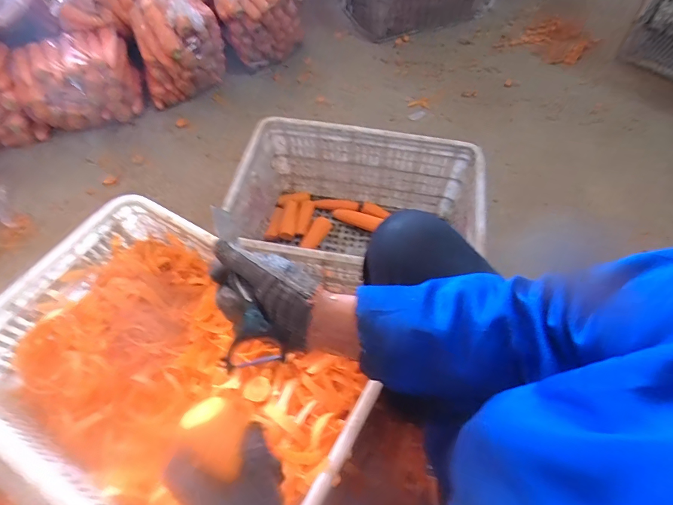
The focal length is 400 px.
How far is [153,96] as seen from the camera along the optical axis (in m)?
1.45

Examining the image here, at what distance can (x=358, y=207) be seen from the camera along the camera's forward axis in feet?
3.74

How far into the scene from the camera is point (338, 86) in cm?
145.0

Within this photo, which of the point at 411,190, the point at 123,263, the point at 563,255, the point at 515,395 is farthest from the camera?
the point at 563,255

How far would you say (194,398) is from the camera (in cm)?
69.1

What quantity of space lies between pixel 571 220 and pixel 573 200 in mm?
108

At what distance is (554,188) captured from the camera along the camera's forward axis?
4.144ft

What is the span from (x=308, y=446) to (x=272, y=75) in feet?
4.40

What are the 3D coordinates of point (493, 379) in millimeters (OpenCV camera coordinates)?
(146, 118, 376)

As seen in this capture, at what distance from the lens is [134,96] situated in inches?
54.77

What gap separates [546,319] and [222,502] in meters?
0.32

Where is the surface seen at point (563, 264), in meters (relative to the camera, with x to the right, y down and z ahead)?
(0.683, 0.034, 1.197)

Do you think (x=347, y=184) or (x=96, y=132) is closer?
(x=347, y=184)

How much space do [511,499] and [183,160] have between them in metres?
1.36

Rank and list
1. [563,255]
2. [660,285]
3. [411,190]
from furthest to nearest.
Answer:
[563,255] > [411,190] > [660,285]

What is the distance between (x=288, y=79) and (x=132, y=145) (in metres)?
0.61

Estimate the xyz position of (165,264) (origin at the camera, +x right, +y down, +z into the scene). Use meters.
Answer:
(-0.345, 0.022, 0.822)

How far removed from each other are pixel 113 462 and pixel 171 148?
1073mm

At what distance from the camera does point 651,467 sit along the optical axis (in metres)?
0.20

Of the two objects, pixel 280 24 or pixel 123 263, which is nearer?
pixel 123 263

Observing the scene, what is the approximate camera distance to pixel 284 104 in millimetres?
1465

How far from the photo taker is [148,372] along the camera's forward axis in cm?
71.1
